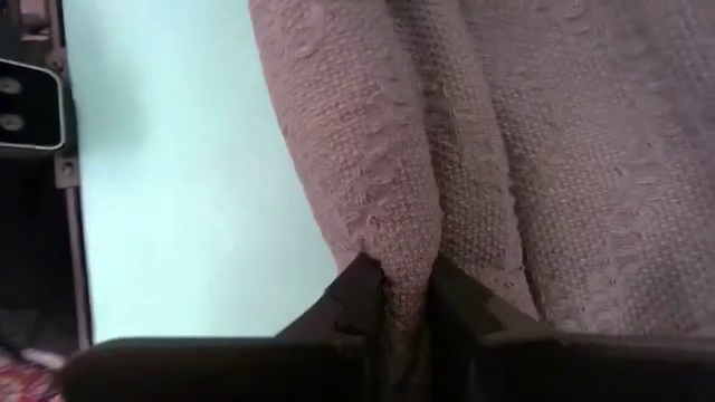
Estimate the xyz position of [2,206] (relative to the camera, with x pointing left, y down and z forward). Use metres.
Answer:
(0.203, 0.002, 0.204)

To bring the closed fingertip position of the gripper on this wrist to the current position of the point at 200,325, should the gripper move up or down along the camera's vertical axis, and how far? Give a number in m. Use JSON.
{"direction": "down", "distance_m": 0.039}

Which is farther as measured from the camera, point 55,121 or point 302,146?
point 55,121

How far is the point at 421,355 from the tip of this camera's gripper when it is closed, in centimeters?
2.9

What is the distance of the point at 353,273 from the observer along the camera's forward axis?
0.279 ft

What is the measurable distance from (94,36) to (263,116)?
0.120 meters

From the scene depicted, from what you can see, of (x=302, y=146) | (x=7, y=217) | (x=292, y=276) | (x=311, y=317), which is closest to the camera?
(x=311, y=317)

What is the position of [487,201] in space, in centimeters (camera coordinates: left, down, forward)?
(-3.8, 0.0, 10.7)

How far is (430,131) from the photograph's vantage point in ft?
0.359

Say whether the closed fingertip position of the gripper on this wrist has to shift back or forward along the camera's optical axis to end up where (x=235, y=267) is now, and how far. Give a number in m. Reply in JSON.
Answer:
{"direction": "forward", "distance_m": 0.049}

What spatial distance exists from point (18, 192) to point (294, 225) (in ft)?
0.591

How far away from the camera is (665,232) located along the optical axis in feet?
0.349

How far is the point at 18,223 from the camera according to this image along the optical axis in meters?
0.206

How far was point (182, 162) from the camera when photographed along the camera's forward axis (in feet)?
0.553

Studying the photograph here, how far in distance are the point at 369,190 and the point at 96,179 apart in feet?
0.577

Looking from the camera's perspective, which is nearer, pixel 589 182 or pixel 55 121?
pixel 589 182

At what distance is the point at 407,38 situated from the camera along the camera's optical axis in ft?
0.367

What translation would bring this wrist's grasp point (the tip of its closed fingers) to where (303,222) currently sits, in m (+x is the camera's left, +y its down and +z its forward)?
(0.033, -0.010, 0.036)

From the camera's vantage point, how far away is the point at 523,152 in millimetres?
114

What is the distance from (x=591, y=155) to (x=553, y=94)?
23 millimetres

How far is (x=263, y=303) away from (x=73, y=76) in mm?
168

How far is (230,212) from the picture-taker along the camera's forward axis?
159 millimetres

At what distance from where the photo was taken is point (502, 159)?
0.111 m

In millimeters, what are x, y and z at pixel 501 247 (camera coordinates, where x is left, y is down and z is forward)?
(-41, 13, 106)

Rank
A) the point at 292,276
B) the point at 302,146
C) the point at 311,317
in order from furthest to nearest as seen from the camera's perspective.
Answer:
the point at 292,276, the point at 302,146, the point at 311,317

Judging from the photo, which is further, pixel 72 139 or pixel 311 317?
pixel 72 139

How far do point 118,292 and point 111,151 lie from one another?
0.074m
